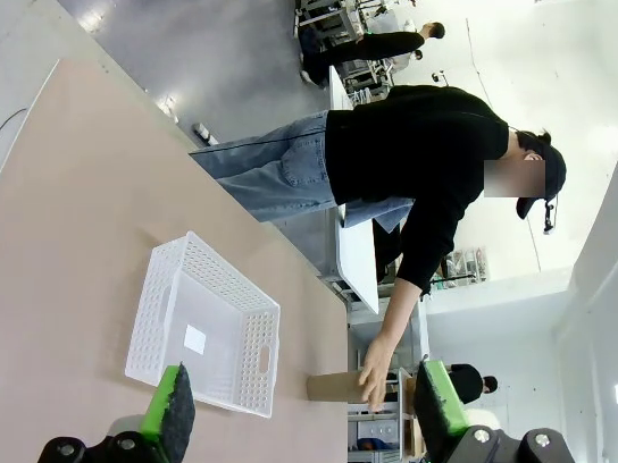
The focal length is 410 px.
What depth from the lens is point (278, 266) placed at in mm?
944

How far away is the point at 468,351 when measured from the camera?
14.288 ft

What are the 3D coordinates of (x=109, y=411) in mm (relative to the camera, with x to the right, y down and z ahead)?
(-245, 221, 432)

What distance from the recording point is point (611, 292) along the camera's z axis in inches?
115.19

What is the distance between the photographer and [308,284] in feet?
3.577

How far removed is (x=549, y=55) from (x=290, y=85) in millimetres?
2624

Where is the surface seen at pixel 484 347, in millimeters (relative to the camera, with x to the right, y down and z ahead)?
(2012, 1309, 4278)

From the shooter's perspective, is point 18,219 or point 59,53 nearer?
point 18,219

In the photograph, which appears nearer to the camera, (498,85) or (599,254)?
(599,254)

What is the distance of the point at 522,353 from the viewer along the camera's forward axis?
4120 mm

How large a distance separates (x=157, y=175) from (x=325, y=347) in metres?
0.718

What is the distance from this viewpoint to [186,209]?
663 millimetres

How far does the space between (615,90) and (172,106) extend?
3.924 m

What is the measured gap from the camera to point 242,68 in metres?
2.854

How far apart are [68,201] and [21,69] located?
46.72 inches

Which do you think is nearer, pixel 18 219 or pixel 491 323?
pixel 18 219

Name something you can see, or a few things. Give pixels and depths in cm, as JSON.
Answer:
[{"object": "cup", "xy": [331, 385], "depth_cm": 96.0}, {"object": "basket", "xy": [260, 359], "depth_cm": 71.0}]

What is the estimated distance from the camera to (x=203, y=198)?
718 mm
